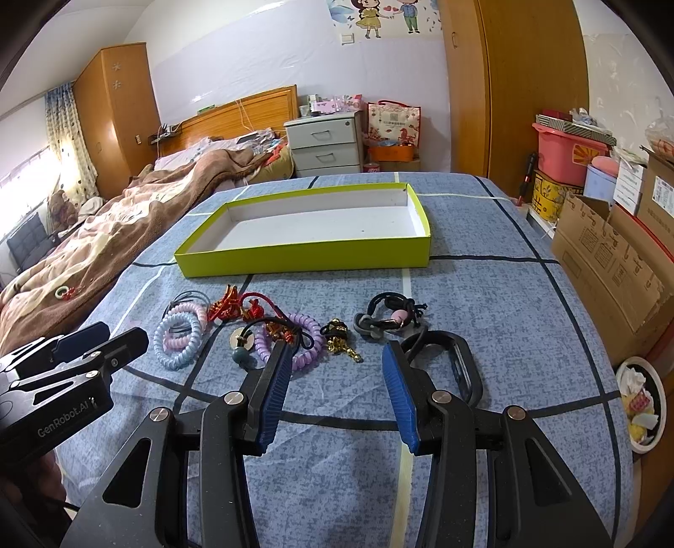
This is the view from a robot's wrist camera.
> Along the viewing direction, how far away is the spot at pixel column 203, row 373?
The distance between the lens and the spot at pixel column 203, row 373 is 169 mm.
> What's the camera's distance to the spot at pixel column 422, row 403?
The distance between the lens and the spot at pixel column 422, row 403 is 73 mm.
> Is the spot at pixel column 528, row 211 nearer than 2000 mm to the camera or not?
yes
